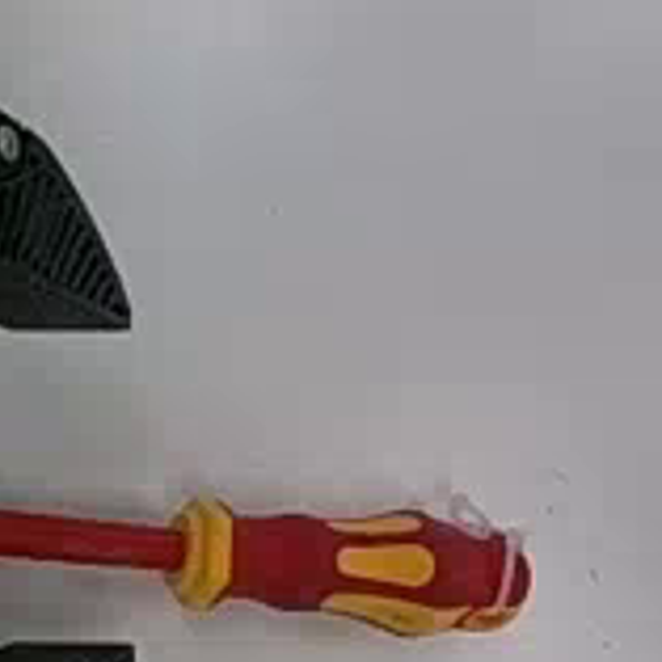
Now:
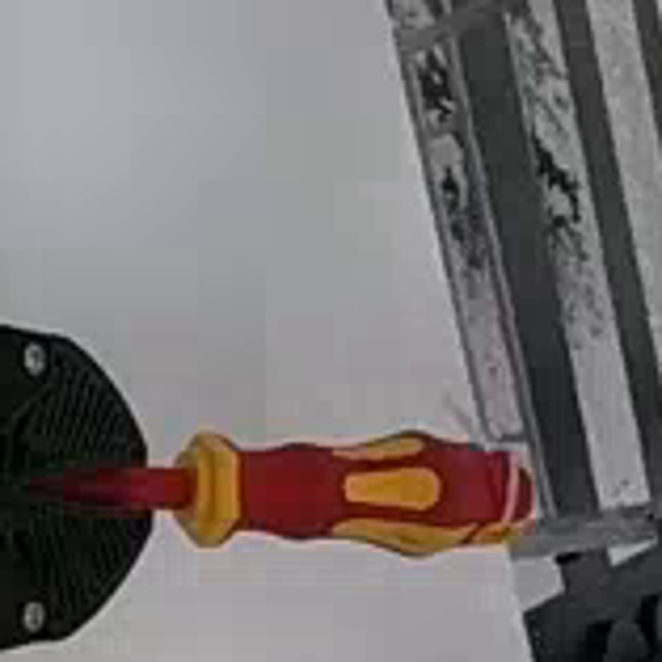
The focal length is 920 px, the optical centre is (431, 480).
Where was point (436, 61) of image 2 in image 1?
out of view
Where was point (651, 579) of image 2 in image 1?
out of view
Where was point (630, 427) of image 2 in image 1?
out of view
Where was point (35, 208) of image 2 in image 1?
out of view
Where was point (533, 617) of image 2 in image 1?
out of view
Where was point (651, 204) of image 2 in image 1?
out of view
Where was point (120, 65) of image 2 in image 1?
out of view
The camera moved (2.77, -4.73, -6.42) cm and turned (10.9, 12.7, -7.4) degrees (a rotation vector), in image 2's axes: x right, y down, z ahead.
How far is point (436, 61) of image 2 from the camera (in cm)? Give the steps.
Same point in image 1: out of view, so can't triangulate
Estimated depth ≈ 216.1 cm
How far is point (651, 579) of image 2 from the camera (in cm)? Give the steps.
Same point in image 1: out of view, so can't triangulate
Estimated depth ≈ 284.8 cm
